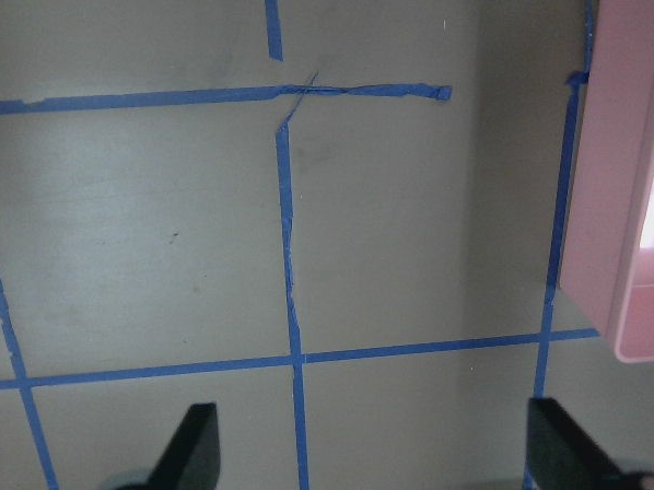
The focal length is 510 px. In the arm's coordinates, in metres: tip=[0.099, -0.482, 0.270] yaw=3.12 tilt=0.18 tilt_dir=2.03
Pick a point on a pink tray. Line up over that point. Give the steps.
Pink tray: at (619, 273)
Going straight down, the gripper lands at: (317, 209)
Gap right in the image ≈ 0.216 m
Gap up in the image ≈ -0.039 m
Image right, in the arm's axes = (cos(yaw), sin(yaw)) = (cos(3.12), sin(3.12)) = (-1.000, 0.022)
Image up, in the arm's axes = (-sin(yaw), cos(yaw)) = (-0.022, -1.000)
Move = gap right × image right + gap up × image up = 0.216 × (-1.000, 0.022) + (-0.039) × (-0.022, -1.000) = (-0.215, 0.044) m
New position = tip + move = (0.099, -0.482) + (-0.215, 0.044) = (-0.116, -0.438) m
Distance to move = √((-0.215)² + 0.044²) = 0.219 m
Lined up before moving (within 0.02 m)? 0.219 ≥ 0.02, so no
